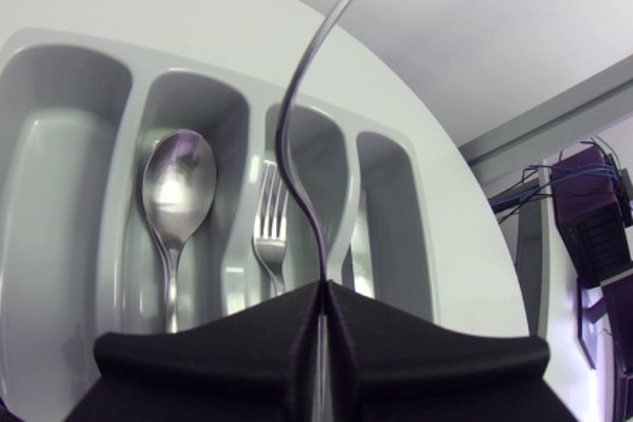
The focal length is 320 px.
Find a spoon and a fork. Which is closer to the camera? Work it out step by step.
Spoon: pixel (180, 170), depth: about 15.8 cm
Fork: pixel (269, 235), depth: about 19.6 cm
Comparison: 15.8 < 19.6
Closer to the camera: spoon
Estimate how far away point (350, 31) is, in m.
0.456
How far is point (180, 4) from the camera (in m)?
0.226
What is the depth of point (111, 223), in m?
0.105
